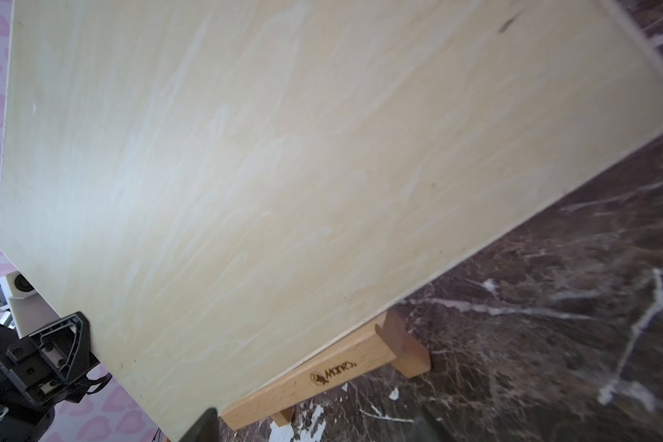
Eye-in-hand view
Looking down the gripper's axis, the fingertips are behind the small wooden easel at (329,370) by 0.049m.
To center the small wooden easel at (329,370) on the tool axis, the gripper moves 0.005m right and 0.046m down.
